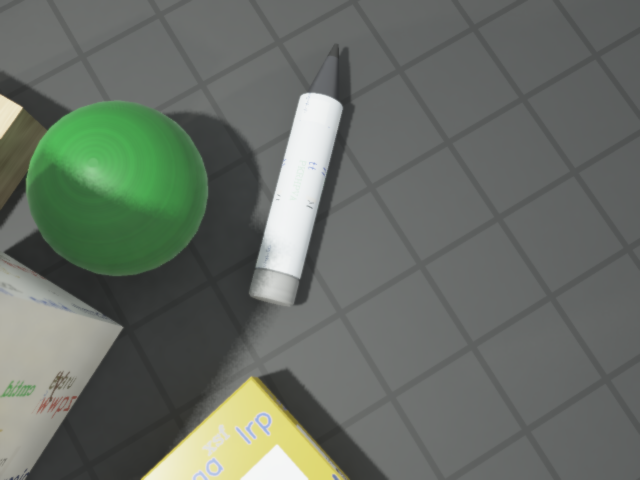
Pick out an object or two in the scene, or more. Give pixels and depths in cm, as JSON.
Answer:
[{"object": "marker", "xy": [299, 188], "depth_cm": 29.1}]

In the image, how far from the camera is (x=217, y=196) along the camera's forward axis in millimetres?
309

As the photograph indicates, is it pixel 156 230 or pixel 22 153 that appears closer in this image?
pixel 156 230

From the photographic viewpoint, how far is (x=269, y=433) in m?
0.263

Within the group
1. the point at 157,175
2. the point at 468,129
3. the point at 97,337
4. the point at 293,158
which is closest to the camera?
the point at 157,175

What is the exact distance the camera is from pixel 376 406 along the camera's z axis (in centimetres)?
29.2

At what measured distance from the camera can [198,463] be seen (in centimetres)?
26.1

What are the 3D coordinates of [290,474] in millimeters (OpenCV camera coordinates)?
(-11, 85, 261)

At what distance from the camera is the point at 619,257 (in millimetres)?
304

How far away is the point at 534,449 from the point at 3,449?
0.200 m

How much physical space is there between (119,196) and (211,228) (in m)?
0.067

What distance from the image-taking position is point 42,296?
230 mm

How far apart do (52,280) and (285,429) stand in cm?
12.0

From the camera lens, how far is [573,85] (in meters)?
0.319

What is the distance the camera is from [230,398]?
10.47 inches

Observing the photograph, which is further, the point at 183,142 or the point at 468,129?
the point at 468,129

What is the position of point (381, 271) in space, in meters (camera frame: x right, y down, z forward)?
(0.026, 0.013, 0.303)

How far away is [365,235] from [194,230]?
7.5cm
